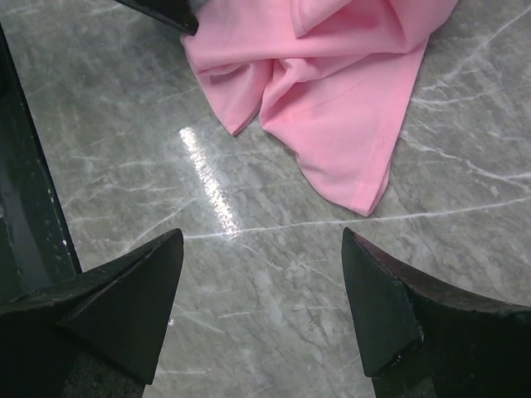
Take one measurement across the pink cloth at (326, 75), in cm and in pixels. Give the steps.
Actual size ≈ 21.1 cm
Edge pixels: (199, 27), (406, 106)
Size in the image = √((406 − 199)² + (106 − 27)²) = 222 px
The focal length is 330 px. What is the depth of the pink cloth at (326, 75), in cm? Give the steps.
Distance from the camera = focal length × actual size ÷ size in the image = 330 × 21.1 ÷ 222 = 31.4 cm
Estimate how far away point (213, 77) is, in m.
0.334
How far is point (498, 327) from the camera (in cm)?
4.5
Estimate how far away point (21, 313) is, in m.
0.055
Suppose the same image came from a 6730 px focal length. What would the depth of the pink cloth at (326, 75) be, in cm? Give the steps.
Distance from the camera = focal length × actual size ÷ size in the image = 6730 × 21.1 ÷ 222 = 639.7 cm
